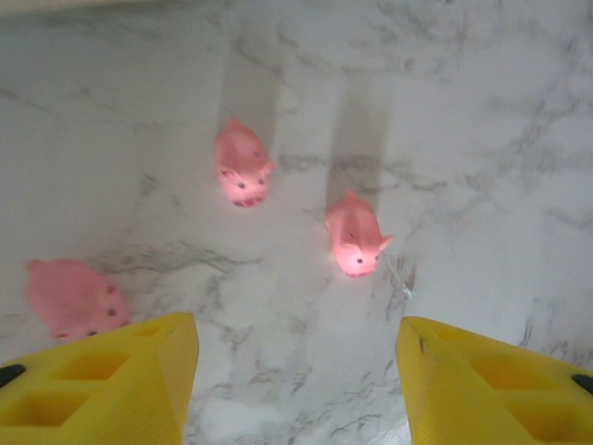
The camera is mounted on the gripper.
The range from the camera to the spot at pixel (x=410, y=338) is 3.3 in.
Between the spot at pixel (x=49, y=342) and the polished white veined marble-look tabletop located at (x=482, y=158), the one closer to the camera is the spot at pixel (x=49, y=342).
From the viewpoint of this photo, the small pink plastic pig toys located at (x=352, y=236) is 8.0 in away.
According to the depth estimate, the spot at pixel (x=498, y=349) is 2.8 in from the camera.
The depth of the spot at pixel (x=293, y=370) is 7.8 in.
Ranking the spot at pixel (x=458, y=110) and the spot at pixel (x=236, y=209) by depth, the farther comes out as the spot at pixel (x=458, y=110).
